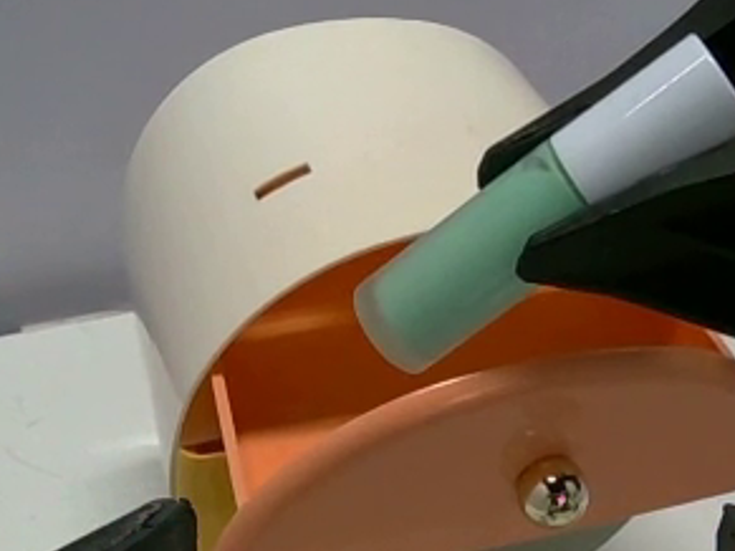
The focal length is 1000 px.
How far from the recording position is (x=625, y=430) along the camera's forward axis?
12.04 inches

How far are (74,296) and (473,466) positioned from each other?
46.2 centimetres

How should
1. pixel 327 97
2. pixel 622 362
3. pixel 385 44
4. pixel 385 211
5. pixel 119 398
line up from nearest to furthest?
pixel 622 362 → pixel 385 211 → pixel 327 97 → pixel 385 44 → pixel 119 398

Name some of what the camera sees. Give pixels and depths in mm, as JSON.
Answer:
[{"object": "mint-green bottle", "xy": [455, 279], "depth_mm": 267}]

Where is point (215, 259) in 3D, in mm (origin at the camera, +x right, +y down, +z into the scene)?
(-54, -5, 370)

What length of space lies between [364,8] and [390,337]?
0.40 meters

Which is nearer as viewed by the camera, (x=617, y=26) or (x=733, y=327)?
(x=733, y=327)

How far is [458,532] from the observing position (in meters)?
0.32

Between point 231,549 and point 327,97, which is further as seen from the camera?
point 327,97

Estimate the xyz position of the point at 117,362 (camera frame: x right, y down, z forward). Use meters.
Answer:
(-0.156, 0.056, 0.643)

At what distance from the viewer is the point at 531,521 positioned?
32.1cm

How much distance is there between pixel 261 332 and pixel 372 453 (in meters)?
0.09

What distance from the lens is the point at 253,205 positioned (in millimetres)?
371

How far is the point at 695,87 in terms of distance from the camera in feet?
0.81

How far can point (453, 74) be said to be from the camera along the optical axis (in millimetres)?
426

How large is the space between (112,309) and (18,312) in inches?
2.33

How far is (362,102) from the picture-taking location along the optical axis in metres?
0.40

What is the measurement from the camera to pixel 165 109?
1.491 ft
